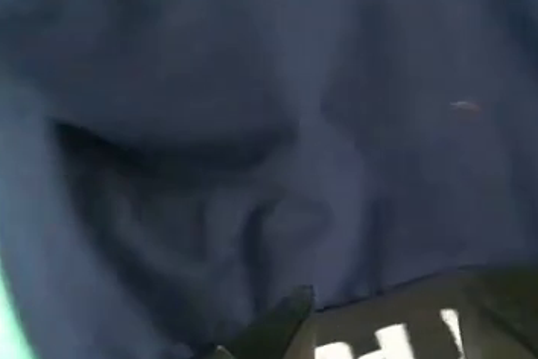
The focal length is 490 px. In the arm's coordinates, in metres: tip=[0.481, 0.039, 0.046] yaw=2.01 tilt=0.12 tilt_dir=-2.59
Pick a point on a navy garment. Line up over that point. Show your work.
Navy garment: pixel (354, 123)
Spot straight below the gripper: (373, 263)
Error right in the picture ≈ -0.007 m
Error up in the picture ≈ 0.040 m
Picture right, in the arm's axes = (cos(yaw), sin(yaw)) = (cos(2.01), sin(2.01)) = (-0.425, 0.905)
Picture up, in the arm's axes = (-sin(yaw), cos(yaw)) = (-0.905, -0.425)
Move = error right × picture right + error up × picture up = -0.007 × (-0.425, 0.905) + 0.040 × (-0.905, -0.425) = (-0.033, -0.023) m
Target = tip + move = (0.481, 0.039) + (-0.033, -0.023) = (0.448, 0.016) m
Distance to move = √((-0.033)² + (-0.023)²) = 0.040 m
Lined up already (within 0.02 m)? 0.040 ≥ 0.02, so no
